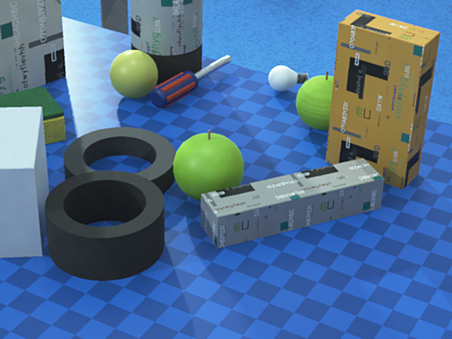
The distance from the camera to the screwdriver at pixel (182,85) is 117 cm.
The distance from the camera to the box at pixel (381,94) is 99 cm.
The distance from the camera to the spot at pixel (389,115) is 100 cm.
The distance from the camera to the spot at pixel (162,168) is 101 cm.
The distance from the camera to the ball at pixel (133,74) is 114 cm.
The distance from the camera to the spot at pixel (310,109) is 110 cm.
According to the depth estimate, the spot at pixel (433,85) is 293 cm from the camera.
